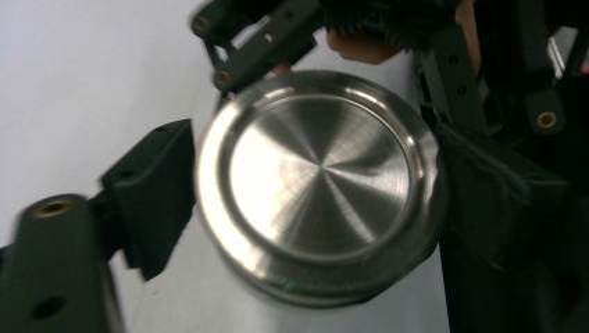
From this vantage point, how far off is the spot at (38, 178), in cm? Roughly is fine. 23 centimetres
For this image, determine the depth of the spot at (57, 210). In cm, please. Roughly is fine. 7 centimetres
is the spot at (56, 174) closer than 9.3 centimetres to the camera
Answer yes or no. no
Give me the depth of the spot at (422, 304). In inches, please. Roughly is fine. 8 inches
